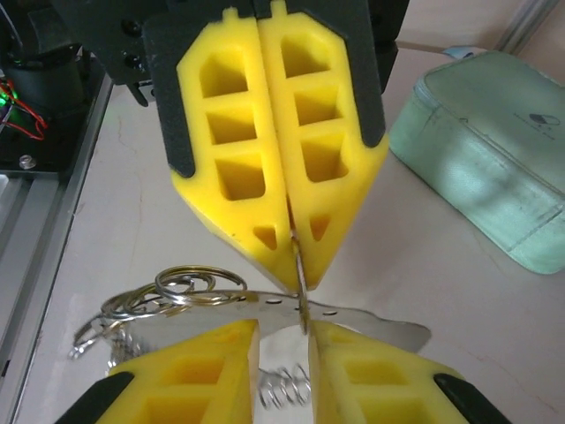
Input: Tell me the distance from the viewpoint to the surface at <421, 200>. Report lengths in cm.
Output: Approx. 40.2 cm.
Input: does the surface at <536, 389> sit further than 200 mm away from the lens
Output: Yes.
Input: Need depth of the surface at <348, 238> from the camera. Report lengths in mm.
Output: Approx. 347 mm.
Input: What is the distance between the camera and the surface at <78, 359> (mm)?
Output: Approx. 238 mm.
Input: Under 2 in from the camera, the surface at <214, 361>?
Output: No.
